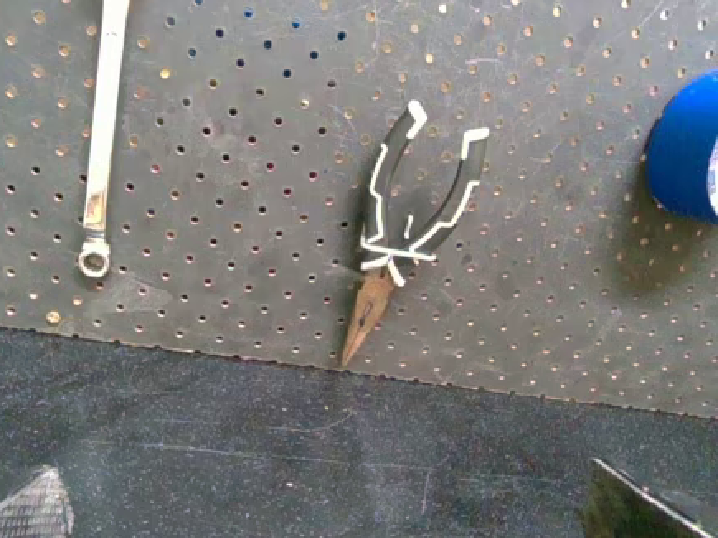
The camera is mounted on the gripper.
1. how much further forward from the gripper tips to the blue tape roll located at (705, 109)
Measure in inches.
10.4 in.
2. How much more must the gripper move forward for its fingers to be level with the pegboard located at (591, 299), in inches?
10.9 in.
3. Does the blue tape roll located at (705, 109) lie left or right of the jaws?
Right.
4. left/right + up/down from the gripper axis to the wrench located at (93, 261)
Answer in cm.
15.0 cm left, 5.4 cm down.
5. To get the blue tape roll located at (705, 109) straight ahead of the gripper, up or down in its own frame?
Up.
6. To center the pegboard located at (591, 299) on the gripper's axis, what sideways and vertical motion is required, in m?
0.180 m right, 0.094 m down.
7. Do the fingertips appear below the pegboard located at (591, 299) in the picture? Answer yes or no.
Yes.
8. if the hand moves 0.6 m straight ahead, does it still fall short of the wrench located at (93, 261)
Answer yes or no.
No.
